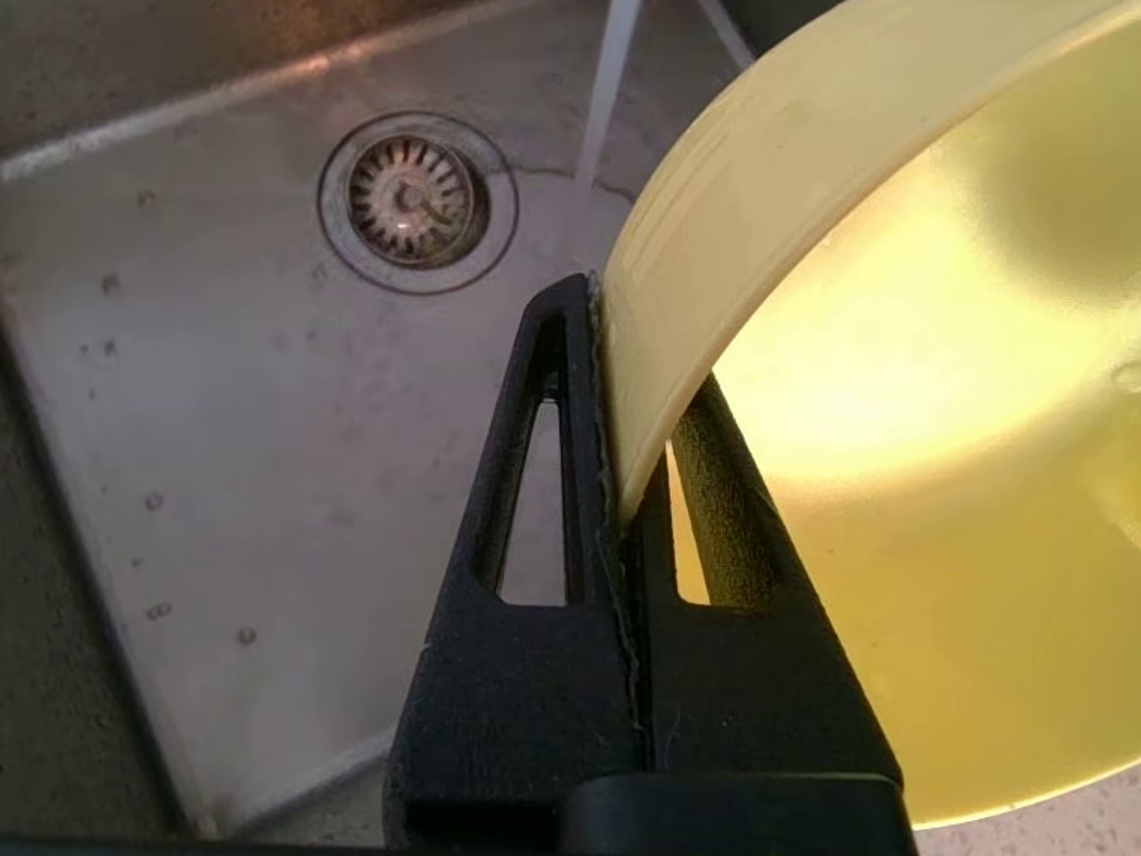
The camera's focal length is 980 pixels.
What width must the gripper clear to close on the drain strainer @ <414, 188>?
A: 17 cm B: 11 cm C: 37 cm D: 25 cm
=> B: 11 cm
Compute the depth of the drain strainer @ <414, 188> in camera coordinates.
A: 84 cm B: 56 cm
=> B: 56 cm
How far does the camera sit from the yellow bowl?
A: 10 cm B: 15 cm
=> B: 15 cm
